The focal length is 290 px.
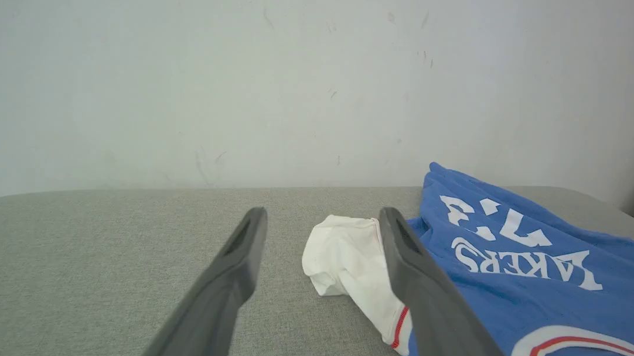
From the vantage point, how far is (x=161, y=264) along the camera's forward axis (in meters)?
0.270

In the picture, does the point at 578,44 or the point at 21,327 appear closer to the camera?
the point at 21,327

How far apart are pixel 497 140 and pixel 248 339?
675mm

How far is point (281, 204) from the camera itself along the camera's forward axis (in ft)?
1.292

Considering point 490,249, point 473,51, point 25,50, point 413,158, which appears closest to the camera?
point 490,249

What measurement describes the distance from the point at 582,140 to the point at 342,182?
65.1 cm

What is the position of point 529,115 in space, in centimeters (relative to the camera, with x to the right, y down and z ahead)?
(48.9, -14.4, 63.2)

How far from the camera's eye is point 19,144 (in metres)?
0.477

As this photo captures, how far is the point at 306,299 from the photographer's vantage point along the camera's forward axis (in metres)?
0.244

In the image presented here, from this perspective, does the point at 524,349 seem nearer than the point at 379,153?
Yes

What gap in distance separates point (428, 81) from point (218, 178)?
0.447m

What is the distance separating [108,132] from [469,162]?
2.378 feet

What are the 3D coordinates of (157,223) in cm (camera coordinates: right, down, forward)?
(-17.5, 5.0, 33.1)

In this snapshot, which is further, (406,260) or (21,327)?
(21,327)

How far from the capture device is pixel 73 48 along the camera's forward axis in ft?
1.395

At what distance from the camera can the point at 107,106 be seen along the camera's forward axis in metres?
0.473

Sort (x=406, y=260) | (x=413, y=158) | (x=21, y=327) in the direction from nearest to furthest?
(x=406, y=260) < (x=21, y=327) < (x=413, y=158)

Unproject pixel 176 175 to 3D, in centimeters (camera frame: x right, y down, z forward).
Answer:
(-26.0, -0.5, 55.2)

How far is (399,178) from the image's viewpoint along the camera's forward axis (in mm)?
649

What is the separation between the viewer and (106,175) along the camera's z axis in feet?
1.733

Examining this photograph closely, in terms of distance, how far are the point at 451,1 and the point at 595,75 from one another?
435mm

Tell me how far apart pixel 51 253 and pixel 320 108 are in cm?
41.5

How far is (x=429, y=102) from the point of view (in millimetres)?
570
